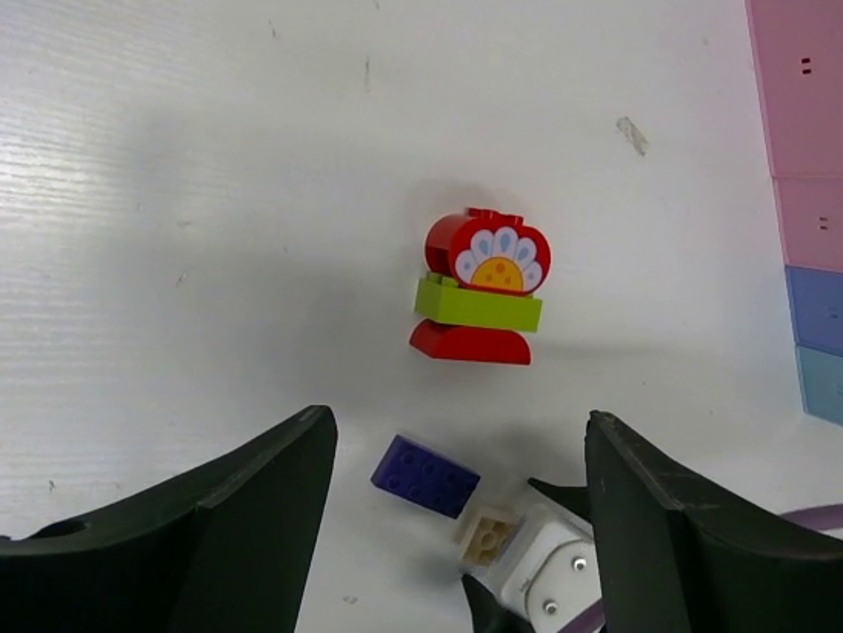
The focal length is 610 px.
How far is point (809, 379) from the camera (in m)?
0.522
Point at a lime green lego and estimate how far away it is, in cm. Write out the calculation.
Location: (443, 302)
Opposite edges: (417, 293), (537, 322)
Size in the image = sqrt((537 - 417)^2 + (322 - 293)^2) = 123 px
Physical size ≈ 6.9 cm
Depth = focal length * physical size / size in the image = 610 * 6.9 / 123 = 34.2 cm
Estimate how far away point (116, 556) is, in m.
0.064
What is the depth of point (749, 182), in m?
0.441
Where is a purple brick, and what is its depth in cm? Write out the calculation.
Location: (420, 476)
Opposite edges: (415, 502), (436, 454)
Size in the image = sqrt((436 - 415)^2 + (502 - 454)^2) = 52 px
Physical size ≈ 3.0 cm
Depth = focal length * physical size / size in the image = 610 * 3.0 / 52 = 35.2 cm
